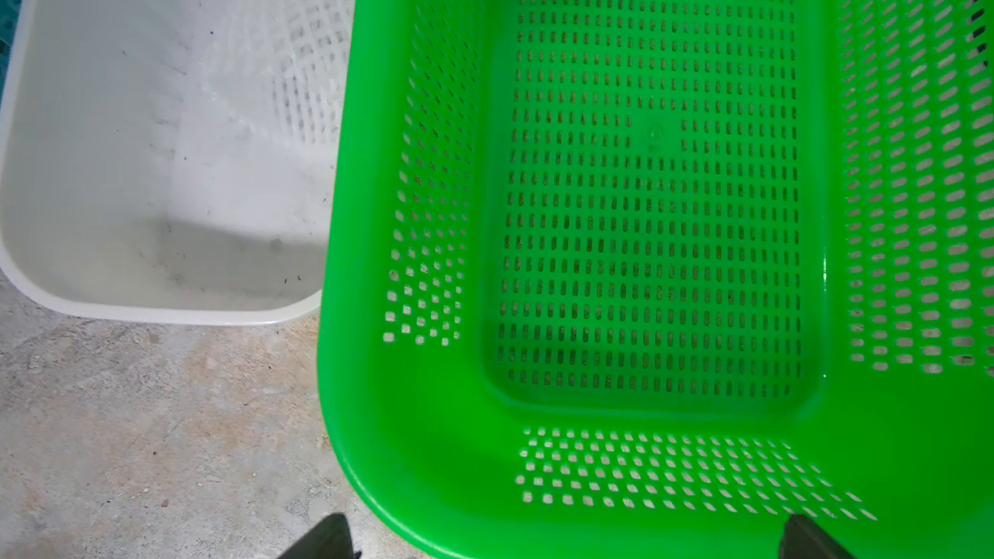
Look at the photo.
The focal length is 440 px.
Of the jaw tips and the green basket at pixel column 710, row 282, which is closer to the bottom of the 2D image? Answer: the jaw tips
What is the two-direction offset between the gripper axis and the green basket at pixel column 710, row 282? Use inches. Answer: 3.2 in right / 0.8 in down
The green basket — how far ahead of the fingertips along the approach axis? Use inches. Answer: 6.2 in
